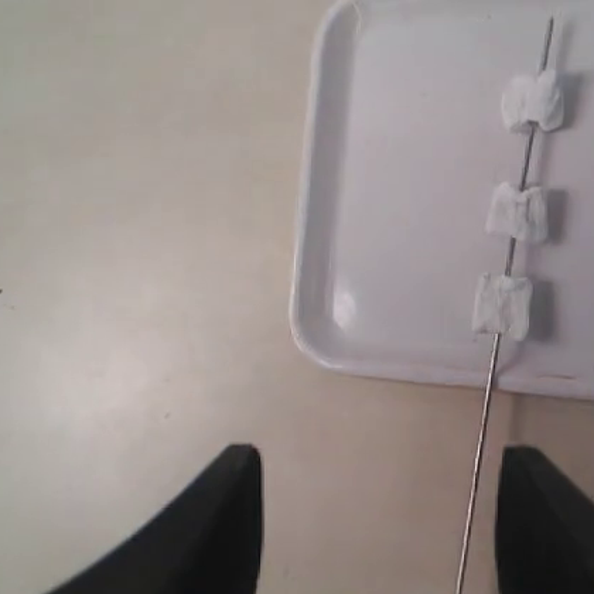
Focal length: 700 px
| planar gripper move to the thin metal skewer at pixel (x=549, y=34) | right: 7.9 cm, up: 7.8 cm |
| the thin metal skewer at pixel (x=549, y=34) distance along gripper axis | 24.5 cm |
